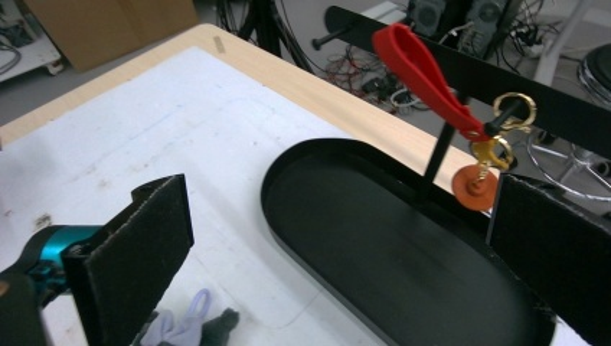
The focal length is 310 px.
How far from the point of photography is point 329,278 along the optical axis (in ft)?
0.93

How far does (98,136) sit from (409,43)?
0.44 meters

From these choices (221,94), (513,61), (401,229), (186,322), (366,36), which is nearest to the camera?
(366,36)

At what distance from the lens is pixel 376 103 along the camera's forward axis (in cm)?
139.3

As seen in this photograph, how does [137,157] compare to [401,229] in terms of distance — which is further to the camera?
[137,157]

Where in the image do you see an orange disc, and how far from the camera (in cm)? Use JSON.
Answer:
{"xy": [474, 189], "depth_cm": 25.9}

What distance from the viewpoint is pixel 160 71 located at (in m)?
0.54

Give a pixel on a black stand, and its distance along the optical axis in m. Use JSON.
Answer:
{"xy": [440, 156], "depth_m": 0.274}

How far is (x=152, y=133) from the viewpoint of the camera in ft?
1.45

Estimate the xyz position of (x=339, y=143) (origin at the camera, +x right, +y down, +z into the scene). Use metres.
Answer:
(0.041, -0.035, 0.381)

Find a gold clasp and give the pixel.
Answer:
[497, 153]

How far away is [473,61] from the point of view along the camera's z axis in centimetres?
19.3

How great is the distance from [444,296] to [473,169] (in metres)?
0.12

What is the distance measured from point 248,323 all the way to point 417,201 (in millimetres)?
214

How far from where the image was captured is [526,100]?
0.18 m

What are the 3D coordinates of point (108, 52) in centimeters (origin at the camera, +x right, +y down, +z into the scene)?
(-103.6, -63.3, 164.0)

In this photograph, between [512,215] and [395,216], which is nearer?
[512,215]

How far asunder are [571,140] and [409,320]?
0.19 metres

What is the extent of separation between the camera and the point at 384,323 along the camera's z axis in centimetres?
28.0

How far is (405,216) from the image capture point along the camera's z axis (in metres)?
0.34
